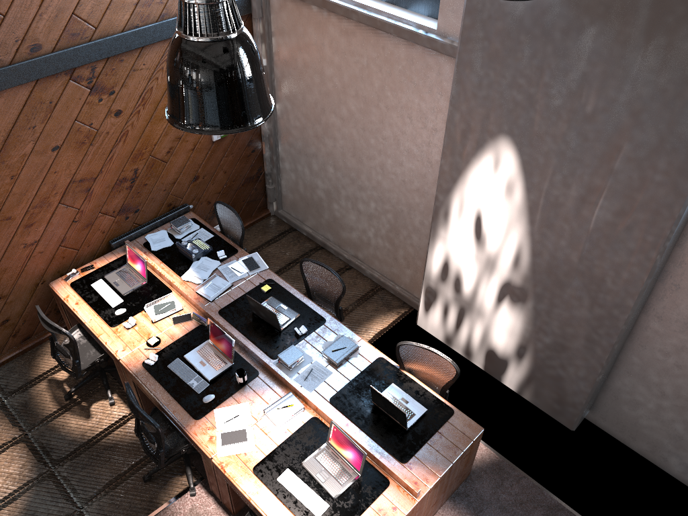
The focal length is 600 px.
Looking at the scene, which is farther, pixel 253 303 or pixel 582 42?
pixel 253 303

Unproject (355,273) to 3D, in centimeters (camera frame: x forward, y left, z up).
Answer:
(733, -14, -19)

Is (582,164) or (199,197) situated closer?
(582,164)

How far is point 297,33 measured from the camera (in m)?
6.18

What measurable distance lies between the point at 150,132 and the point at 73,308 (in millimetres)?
1936

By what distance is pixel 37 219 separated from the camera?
5.74m

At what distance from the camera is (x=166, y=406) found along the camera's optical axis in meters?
4.99

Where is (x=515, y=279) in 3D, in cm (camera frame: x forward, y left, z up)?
(519, -149, -18)

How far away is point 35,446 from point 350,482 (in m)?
3.08

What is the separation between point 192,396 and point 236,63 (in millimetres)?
3546

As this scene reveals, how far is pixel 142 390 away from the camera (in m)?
5.26

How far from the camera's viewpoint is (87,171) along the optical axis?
5883 mm

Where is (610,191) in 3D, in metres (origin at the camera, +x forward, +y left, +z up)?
(4.16, -1.86, 0.46)

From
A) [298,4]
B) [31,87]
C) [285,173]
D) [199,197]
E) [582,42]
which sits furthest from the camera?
[285,173]

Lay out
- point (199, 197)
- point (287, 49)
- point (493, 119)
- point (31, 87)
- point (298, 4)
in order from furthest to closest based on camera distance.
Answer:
point (199, 197) → point (287, 49) → point (298, 4) → point (31, 87) → point (493, 119)

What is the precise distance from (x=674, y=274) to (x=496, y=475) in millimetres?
2327

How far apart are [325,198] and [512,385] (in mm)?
3044

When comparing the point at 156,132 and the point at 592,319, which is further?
the point at 156,132

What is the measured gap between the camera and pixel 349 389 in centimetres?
515

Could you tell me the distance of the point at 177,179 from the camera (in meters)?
6.75

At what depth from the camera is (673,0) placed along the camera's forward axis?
3.34 m

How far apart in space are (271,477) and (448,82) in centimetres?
353

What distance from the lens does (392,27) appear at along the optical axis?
17.0 ft
